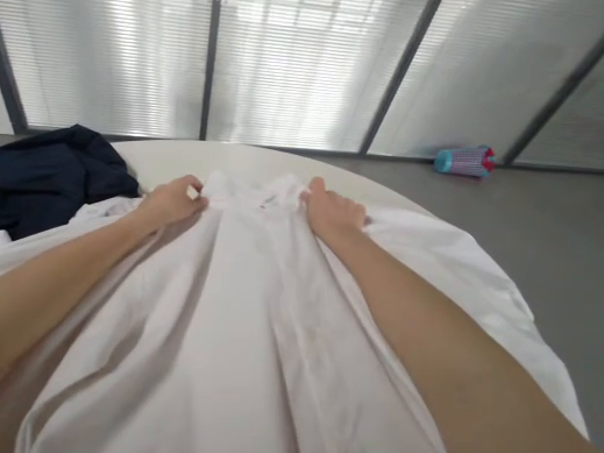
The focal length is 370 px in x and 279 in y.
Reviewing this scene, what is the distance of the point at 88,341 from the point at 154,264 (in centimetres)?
11.2

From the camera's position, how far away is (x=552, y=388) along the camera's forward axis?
38.5cm

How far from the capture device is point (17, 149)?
494mm

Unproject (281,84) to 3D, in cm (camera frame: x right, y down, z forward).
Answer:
(-33.2, -309.3, 573.2)

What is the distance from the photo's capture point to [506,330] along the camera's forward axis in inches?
16.96

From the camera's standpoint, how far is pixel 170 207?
1.416 ft

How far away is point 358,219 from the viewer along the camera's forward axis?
1.729 feet

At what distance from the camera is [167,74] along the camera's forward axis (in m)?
4.673

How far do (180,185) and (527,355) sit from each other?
1.430ft

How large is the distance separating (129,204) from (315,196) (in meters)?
0.264

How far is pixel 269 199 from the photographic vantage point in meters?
0.552

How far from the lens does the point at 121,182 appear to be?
0.501 meters

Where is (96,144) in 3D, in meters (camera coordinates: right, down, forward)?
(-0.353, -0.184, 0.572)

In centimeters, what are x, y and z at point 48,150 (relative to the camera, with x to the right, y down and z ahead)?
(-39.1, -15.2, 50.2)

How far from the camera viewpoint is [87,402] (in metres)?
0.257

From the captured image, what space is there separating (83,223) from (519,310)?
52.5cm
